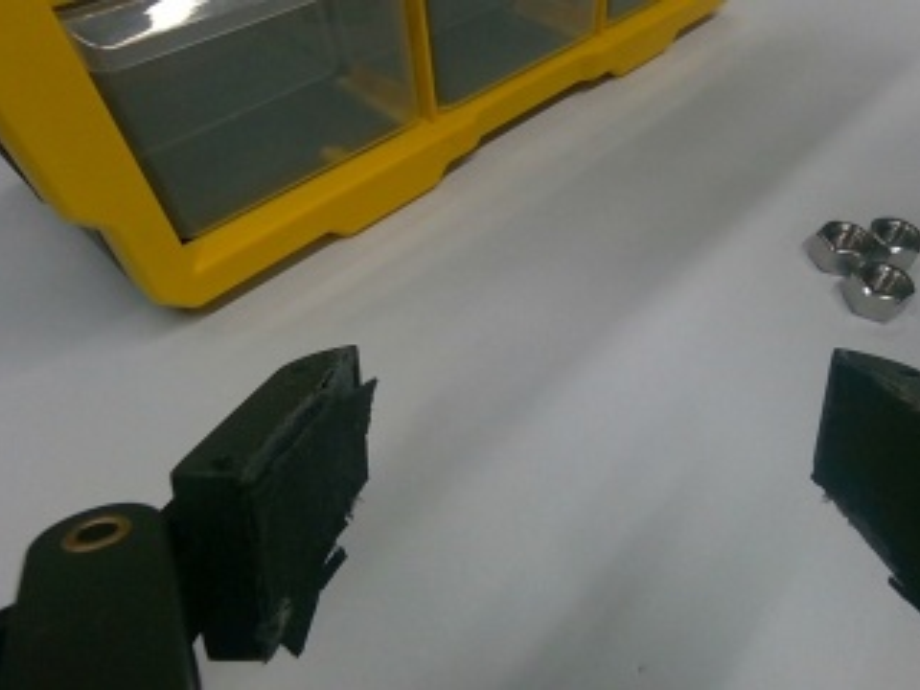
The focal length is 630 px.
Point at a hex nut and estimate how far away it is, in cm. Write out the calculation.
Location: (878, 288)
Edge pixels: (855, 311), (898, 268)
Size in pixels = √((898 - 855)² + (311 - 268)²) = 61 px
Actual size ≈ 2.4 cm
Distance from the camera = focal length × actual size / size in pixels = 630 × 2.4 / 61 = 24.8 cm
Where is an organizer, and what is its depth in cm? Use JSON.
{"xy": [222, 127], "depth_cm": 21.2}
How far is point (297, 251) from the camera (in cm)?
26.1
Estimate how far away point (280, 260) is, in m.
0.258
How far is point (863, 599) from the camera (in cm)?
17.4
